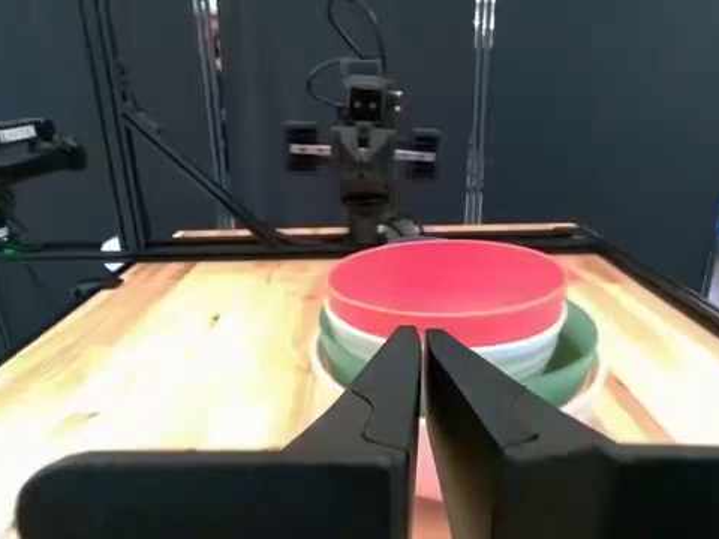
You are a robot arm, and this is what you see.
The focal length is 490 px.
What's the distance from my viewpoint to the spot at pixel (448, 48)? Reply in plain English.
Its depth is about 5.0 feet.
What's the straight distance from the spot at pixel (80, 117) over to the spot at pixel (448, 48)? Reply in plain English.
Best guess: 3.9 feet.
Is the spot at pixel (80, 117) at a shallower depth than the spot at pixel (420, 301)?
No.
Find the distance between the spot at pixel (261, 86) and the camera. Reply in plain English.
Approximately 5.3 feet.
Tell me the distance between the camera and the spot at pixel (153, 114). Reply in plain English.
Close to 5.5 feet.
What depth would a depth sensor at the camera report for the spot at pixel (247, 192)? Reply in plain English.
Somewhere near 5.7 feet.
